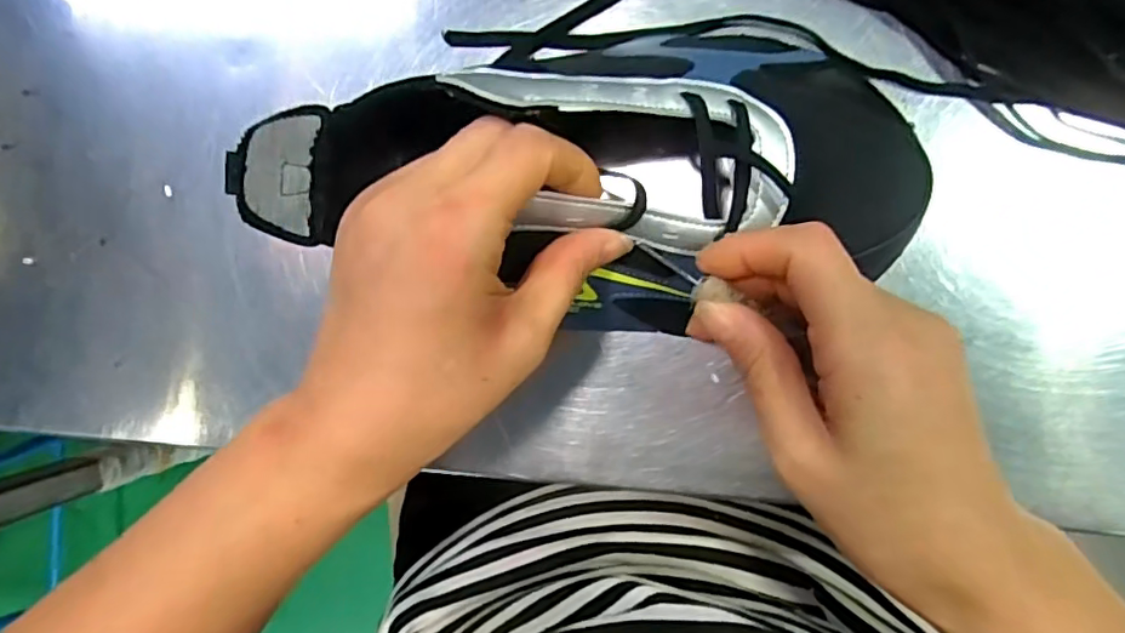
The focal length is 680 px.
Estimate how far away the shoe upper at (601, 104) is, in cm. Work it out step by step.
Edges: (248, 224), (910, 130)
Physical span ≈ 25.3 cm
Apparent span = sqrt((910 - 248)^2 + (224 - 130)^2) = 669 px
Distance = focal length * physical span / apparent span = 680 * 25.3 / 669 = 25.7 cm
